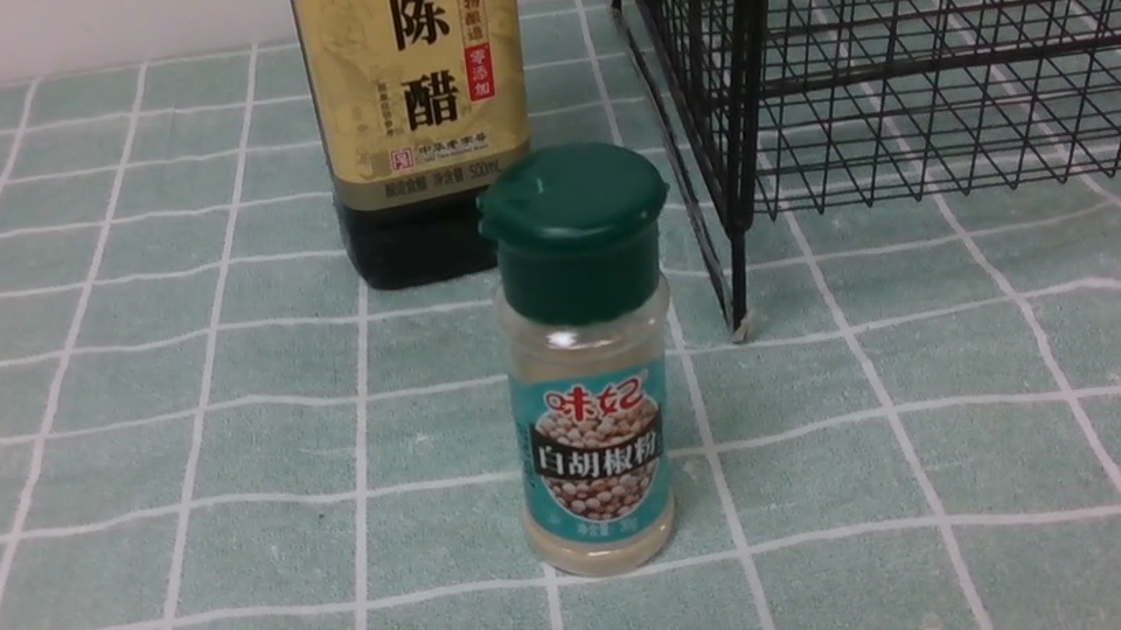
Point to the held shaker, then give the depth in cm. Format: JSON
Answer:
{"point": null, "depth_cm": null}
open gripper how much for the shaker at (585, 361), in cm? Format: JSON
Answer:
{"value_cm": 3.4}
